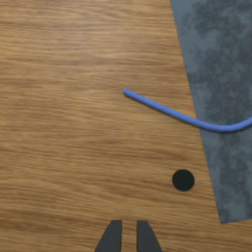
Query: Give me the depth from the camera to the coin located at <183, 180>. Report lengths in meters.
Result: 0.21
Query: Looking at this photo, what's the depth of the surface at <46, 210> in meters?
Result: 0.23
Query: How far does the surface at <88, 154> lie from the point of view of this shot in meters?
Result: 0.23
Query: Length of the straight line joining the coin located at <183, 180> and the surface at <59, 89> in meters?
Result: 0.18
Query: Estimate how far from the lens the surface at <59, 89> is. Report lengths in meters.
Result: 0.23
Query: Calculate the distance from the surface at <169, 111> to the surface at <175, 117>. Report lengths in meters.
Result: 0.01
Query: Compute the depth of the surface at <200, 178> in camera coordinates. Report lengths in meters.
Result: 0.21
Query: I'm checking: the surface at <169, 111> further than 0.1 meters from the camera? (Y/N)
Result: Y.
